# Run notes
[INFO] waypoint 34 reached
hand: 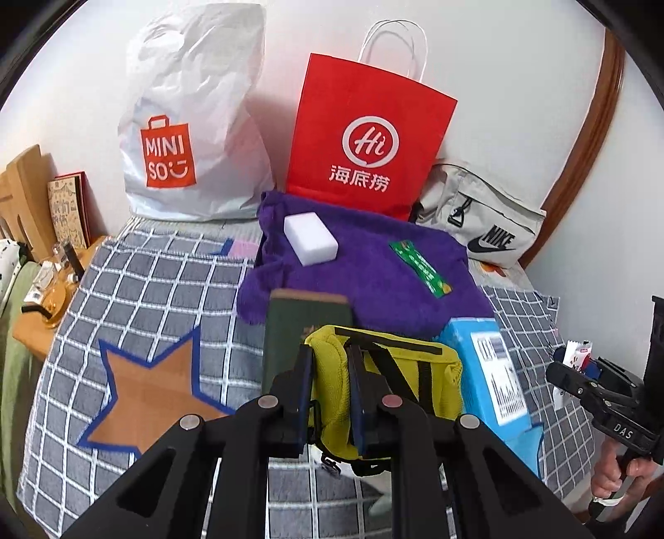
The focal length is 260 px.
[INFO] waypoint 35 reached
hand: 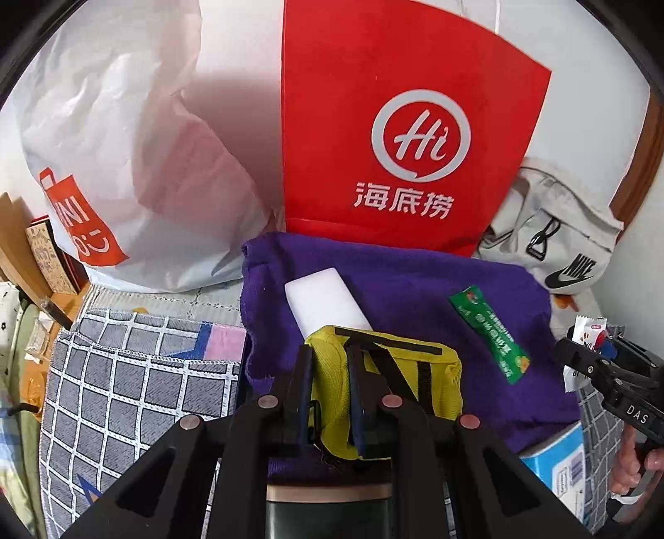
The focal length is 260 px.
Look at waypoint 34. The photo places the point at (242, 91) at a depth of 21.4 cm.
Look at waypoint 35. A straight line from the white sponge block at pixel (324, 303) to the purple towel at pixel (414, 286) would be 11.4 cm long.
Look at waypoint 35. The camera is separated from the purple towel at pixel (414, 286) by 26.8 cm.
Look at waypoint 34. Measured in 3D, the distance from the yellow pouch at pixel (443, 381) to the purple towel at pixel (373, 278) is 23.2 cm.
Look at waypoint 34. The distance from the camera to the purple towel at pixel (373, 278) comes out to 36.0 cm.
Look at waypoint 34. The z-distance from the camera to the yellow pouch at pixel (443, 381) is 13.9 cm.
